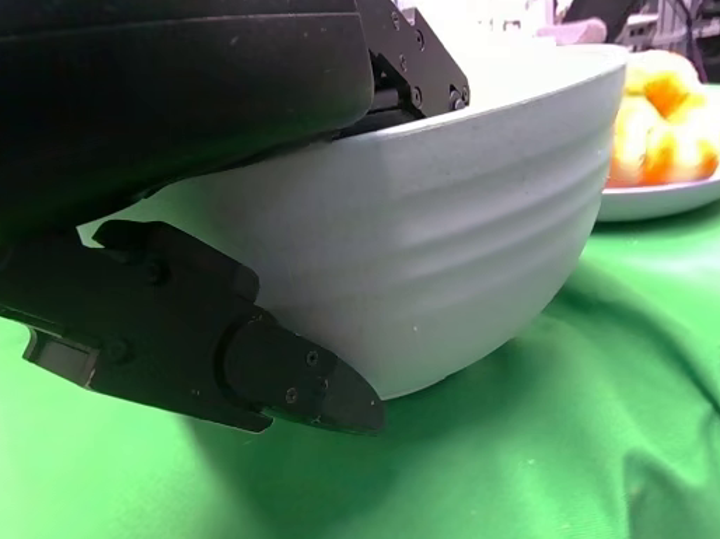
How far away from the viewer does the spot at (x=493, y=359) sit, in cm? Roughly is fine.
20
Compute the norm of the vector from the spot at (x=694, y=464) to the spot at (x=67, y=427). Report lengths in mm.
211
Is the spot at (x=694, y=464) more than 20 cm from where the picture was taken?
Nope.
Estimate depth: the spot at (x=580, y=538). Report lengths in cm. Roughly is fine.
14
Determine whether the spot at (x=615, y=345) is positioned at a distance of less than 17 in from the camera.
Yep.
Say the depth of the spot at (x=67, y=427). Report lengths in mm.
208
